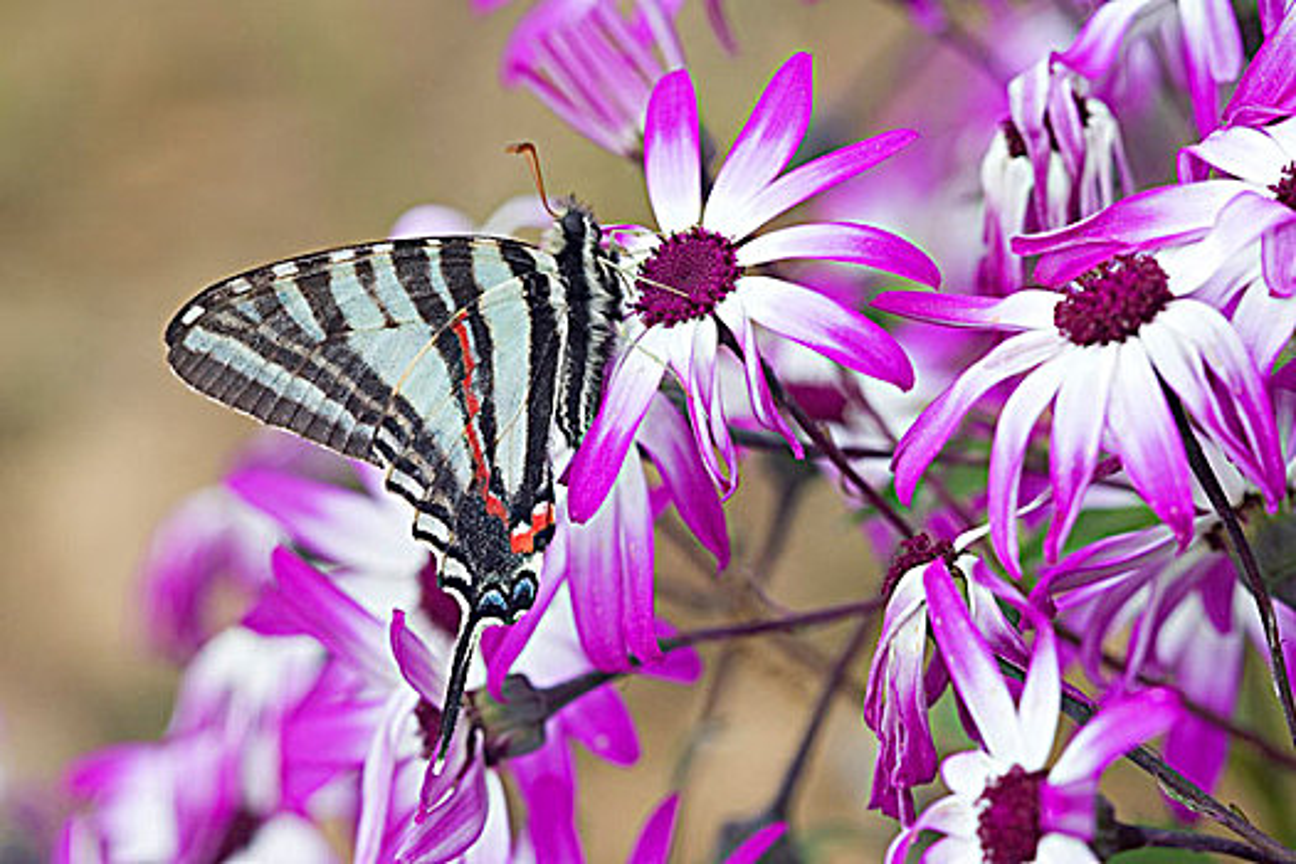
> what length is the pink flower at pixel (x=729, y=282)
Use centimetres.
5.4 cm
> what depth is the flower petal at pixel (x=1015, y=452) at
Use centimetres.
22.1 cm
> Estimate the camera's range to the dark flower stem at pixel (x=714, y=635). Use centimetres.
26.1 cm
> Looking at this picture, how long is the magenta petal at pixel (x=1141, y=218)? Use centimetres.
2.2 cm
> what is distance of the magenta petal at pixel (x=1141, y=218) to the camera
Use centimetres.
22.3 cm
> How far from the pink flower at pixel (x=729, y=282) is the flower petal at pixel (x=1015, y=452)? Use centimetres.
4.5 cm
